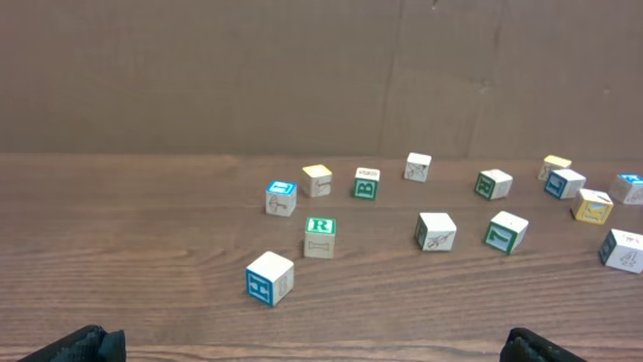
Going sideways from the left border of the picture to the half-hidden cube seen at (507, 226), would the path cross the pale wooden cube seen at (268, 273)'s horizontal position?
Yes.
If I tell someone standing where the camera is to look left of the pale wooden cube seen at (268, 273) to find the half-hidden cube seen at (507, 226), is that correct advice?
No.
